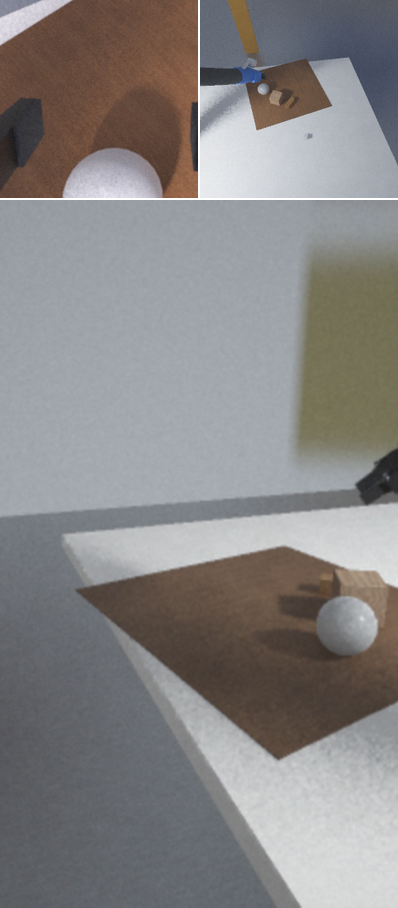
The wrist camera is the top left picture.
(1) From this vantage point, how far off is pixel x=189, y=118?
Solution: Approx. 30.6cm.
(2) Which object has the greater depth, pixel x=14, y=85 or the ball @ x=113, y=183?
Solution: Pixel x=14, y=85.
(3) What is the distance between pixel x=136, y=14 and the ball @ x=113, y=183, measured point to point?
Solution: Approx. 19.2cm.
(4) How much distance separates the camera from pixel x=67, y=17?
Solution: Approx. 36.8cm.
